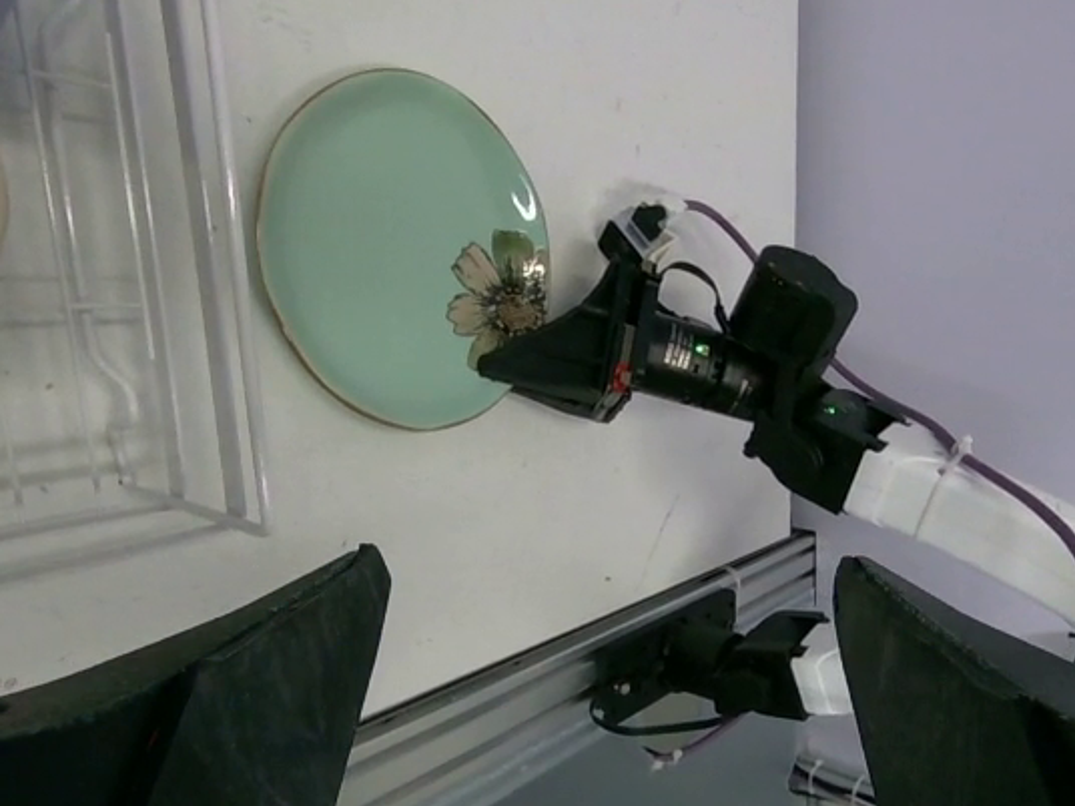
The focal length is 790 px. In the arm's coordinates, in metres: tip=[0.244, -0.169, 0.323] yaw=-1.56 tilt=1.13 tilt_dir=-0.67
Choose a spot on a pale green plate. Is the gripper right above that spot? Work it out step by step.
Pale green plate: at (404, 237)
Spot straight below the gripper: (57, 465)
Offset right in the image ≈ 0.175 m
Offset up in the image ≈ 0.124 m
Image right, in the arm's axes = (cos(yaw), sin(yaw)) = (cos(-1.56), sin(-1.56)) = (0.011, -1.000)
Image up, in the arm's axes = (-sin(yaw), cos(yaw)) = (1.000, 0.011)
Move = offset right · image right + offset up · image up = 0.175 · (0.011, -1.000) + 0.124 · (1.000, 0.011) = (0.126, -0.174) m
Goal = tip + move = (0.244, -0.169) + (0.126, -0.174) = (0.370, -0.343) m
Length of the move = √(0.126² + (-0.174)²) = 0.215 m
Lined up (within 0.02 m)? 0.215 ≥ 0.02, so no
